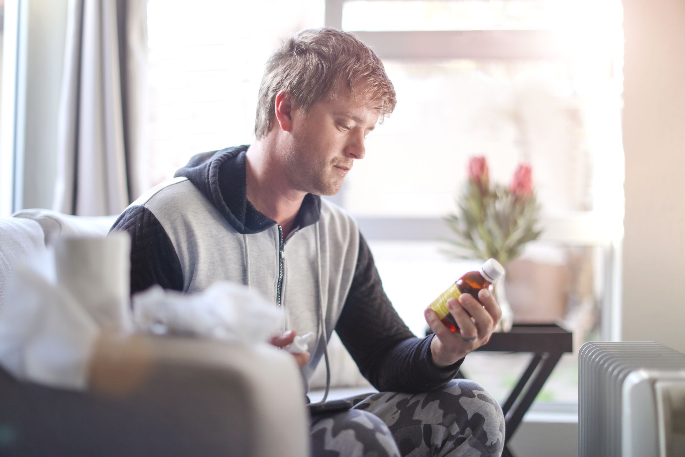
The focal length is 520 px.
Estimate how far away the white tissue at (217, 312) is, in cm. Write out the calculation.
Endpoints: (132, 305), (284, 314)
Real span ≈ 16.9 cm
Span in pixels = √((284 − 132)² + (314 − 305)²) = 152 px
Depth = focal length × real span / span in pixels = 520 × 16.9 / 152 = 57.8 cm
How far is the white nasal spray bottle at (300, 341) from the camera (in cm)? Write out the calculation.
Endpoints: (283, 347), (312, 339)
Real span ≈ 4.4 cm
Span in pixels = √((312 − 283)² + (347 − 339)²) = 30 px
Depth = focal length × real span / span in pixels = 520 × 4.4 / 30 = 76.3 cm
